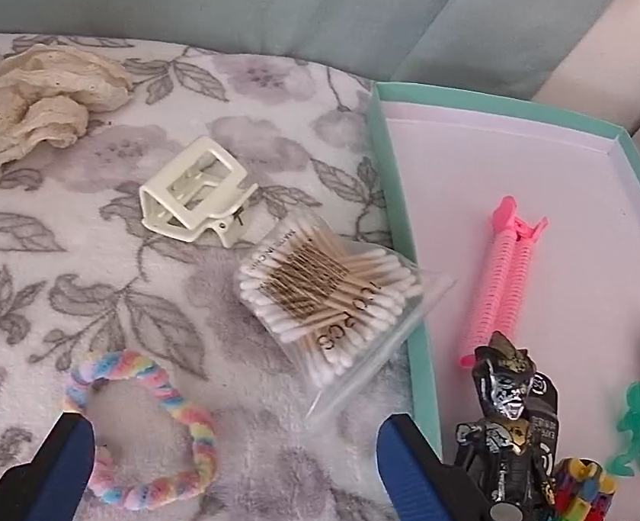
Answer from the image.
Along the viewing direction, how far away is the point at (141, 67)? ~30.5 cm.
Along the viewing direction, how far away is the point at (483, 159)? ~31.2 cm.
Along the viewing direction, how far away is the point at (580, 159)? ~33.4 cm.
Along the viewing direction, how far away is the point at (62, 250)? ~20.9 cm.
Along the viewing direction, how far away is the point at (372, 435)? ~20.5 cm.
Along the viewing direction, how far away is the point at (17, 92)? ~22.8 cm.
From this vantage point, how far off is the point at (225, 303)? ~22.0 cm.
